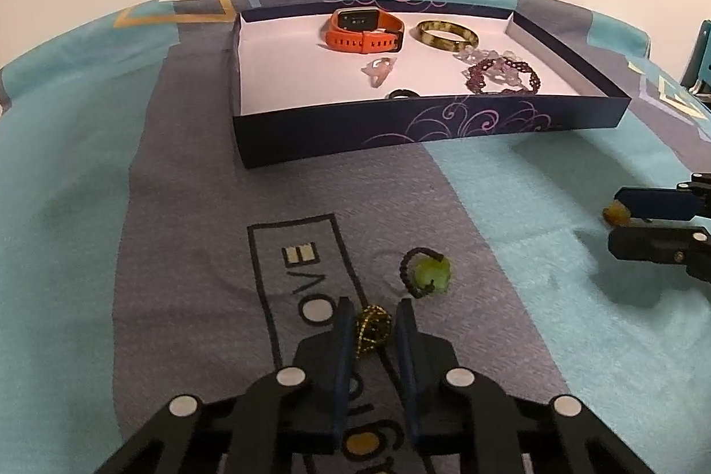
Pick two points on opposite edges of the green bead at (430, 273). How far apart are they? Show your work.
Real span ≈ 1.5 cm
Edges: (412, 273), (450, 275)
Span in pixels = sqrt((450 - 412)^2 + (275 - 273)^2) = 38 px
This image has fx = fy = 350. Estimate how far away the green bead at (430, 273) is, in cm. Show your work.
Distance from the camera = focal length * real span / span in pixels = 350 * 1.5 / 38 = 13.8 cm
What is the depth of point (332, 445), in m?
0.067
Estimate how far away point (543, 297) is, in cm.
14.1
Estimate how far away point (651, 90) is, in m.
0.331
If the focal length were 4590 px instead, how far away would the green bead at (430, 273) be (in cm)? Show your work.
Distance from the camera = focal length * real span / span in pixels = 4590 * 1.5 / 38 = 181.2 cm
